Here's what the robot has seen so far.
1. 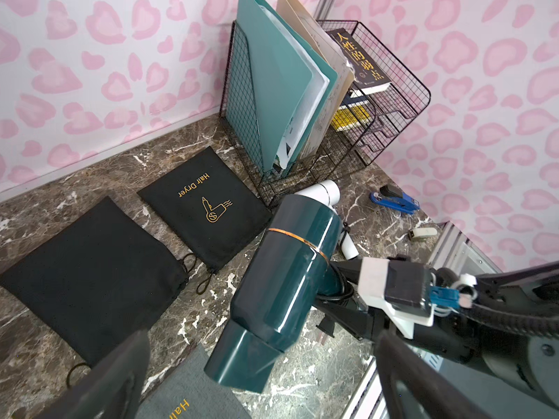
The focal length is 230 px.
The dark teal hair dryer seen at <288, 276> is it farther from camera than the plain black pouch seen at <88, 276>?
No

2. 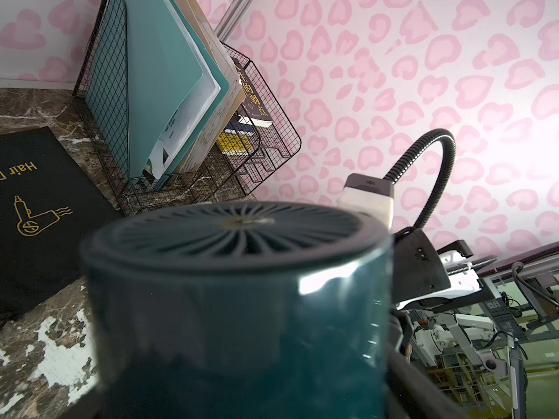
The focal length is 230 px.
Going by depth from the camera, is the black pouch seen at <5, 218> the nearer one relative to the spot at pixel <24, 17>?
Yes

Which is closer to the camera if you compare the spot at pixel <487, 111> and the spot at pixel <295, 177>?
Measured from the camera, the closer of the spot at pixel <487, 111> and the spot at pixel <295, 177> is the spot at pixel <487, 111>.

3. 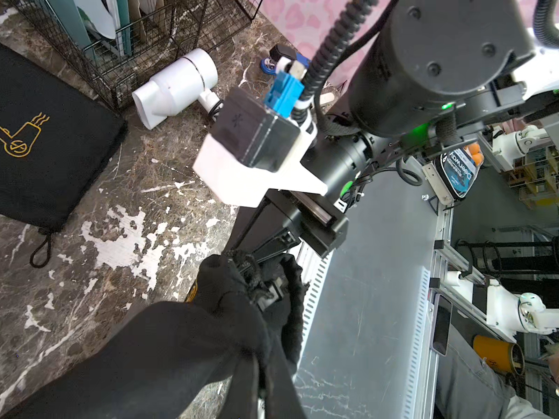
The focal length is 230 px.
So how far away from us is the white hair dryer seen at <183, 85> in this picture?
The camera is separated from the white hair dryer seen at <183, 85> by 39.3 cm.

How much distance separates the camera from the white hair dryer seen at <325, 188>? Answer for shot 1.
The distance from the camera to the white hair dryer seen at <325, 188> is 61.2 cm.

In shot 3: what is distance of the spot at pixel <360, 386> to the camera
The depth of the spot at pixel <360, 386> is 55.4 cm.

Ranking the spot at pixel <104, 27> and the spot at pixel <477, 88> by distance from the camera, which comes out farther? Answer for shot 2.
Checking the spot at pixel <104, 27> against the spot at pixel <477, 88>, the farther from the camera turns out to be the spot at pixel <477, 88>.

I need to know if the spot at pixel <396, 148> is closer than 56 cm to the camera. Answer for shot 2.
No

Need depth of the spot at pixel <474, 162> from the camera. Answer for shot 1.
The range from the camera to the spot at pixel <474, 162> is 71.4 cm.

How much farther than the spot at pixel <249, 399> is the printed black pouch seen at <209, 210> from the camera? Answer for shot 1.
Compared with the spot at pixel <249, 399>, the printed black pouch seen at <209, 210> is farther from the lens by 12.5 cm.

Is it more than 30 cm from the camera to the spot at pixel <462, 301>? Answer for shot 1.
No

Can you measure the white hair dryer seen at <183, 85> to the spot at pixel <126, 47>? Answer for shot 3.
As the crow flies, the white hair dryer seen at <183, 85> to the spot at pixel <126, 47> is 11.3 cm.

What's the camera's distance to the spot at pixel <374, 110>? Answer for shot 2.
The image puts the spot at pixel <374, 110> at a depth of 69.7 cm.

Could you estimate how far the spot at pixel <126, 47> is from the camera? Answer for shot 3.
The depth of the spot at pixel <126, 47> is 38.2 cm.

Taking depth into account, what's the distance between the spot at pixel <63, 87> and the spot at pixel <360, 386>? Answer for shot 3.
The distance of the spot at pixel <63, 87> from the spot at pixel <360, 386> is about 79.4 cm.

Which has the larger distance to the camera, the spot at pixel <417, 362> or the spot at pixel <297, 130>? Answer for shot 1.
Between the spot at pixel <417, 362> and the spot at pixel <297, 130>, the more distant from the lens is the spot at pixel <297, 130>.

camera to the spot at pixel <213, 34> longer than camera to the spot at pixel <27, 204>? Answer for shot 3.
Yes

